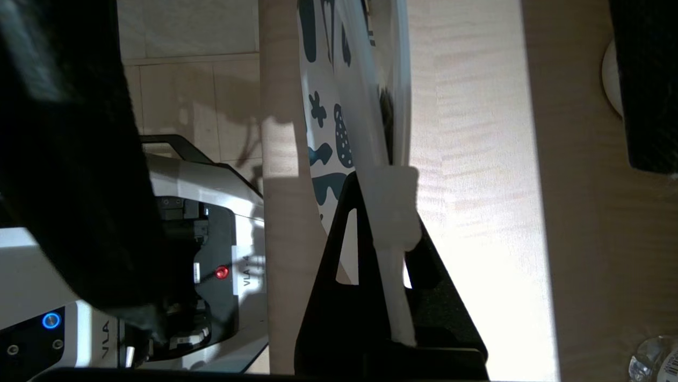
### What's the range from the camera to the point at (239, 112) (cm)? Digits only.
103.8

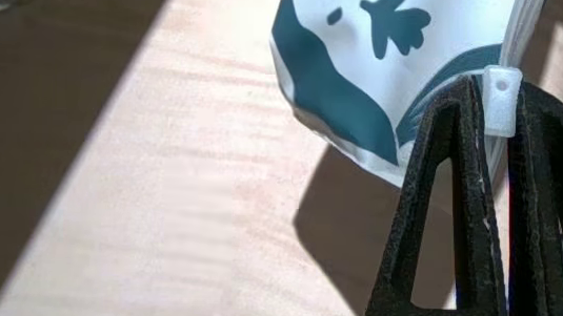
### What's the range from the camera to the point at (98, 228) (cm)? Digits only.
29.6

